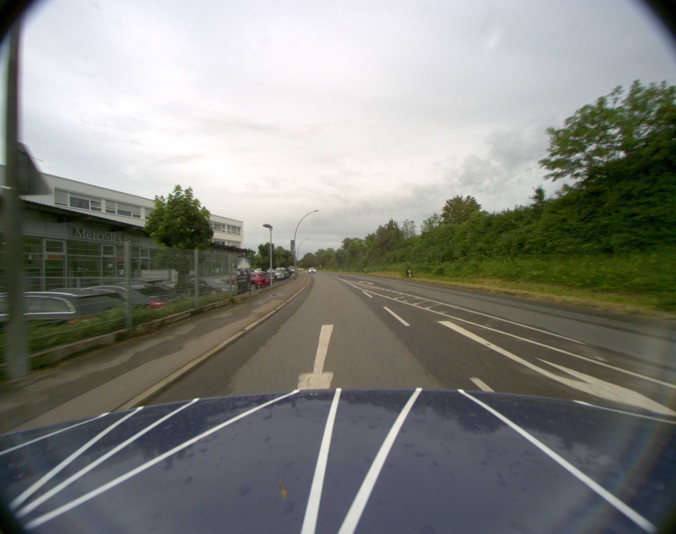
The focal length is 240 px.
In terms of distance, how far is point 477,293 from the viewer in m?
13.7

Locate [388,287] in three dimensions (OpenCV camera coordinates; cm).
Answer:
(388, 139, 1874)

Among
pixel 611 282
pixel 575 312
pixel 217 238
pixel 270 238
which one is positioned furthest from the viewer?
pixel 217 238

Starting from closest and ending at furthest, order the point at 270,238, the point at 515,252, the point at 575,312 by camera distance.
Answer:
the point at 575,312, the point at 515,252, the point at 270,238

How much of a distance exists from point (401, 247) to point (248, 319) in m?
33.3

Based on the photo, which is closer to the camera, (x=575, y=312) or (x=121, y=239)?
(x=575, y=312)

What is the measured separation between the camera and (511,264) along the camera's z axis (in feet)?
48.4

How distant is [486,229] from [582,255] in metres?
8.35

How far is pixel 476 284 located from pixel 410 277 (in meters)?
10.2

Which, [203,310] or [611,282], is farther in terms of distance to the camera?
[611,282]

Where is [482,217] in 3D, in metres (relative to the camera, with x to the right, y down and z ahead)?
(12.82, -4.70, 21.28)

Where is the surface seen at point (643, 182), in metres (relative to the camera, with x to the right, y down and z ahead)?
(12.31, -3.52, 9.62)

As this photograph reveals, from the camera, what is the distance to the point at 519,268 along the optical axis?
45.8 feet

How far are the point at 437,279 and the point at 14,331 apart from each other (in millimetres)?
22400

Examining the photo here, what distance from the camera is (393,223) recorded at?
46.3 meters

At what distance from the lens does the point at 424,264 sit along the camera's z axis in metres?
26.8

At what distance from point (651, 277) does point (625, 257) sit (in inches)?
85.5

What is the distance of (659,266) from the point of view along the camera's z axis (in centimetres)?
824

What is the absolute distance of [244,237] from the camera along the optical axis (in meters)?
48.0

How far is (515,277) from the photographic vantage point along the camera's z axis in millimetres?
13454

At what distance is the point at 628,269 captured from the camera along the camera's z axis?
8.64 meters

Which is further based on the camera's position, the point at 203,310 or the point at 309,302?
the point at 309,302

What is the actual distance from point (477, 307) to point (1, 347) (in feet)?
38.8
